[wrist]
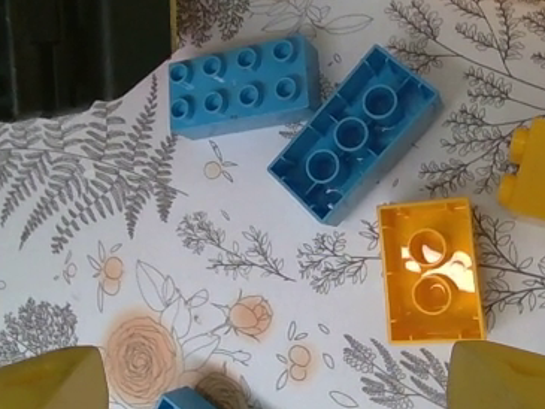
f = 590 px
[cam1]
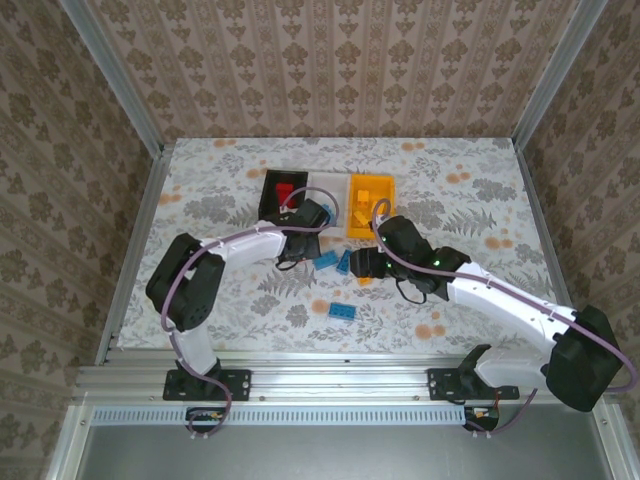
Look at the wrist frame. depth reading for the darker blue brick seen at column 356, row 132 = 22.3 cm.
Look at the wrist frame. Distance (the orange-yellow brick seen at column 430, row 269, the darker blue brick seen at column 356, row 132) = 5.8 cm.
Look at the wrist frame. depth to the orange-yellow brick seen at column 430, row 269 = 20.4 cm.
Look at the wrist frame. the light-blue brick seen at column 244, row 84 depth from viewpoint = 23.7 cm.
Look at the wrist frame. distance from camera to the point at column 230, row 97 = 24.0 cm.
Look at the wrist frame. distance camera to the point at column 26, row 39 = 15.9 cm.
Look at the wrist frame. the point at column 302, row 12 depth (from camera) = 25.3 cm.
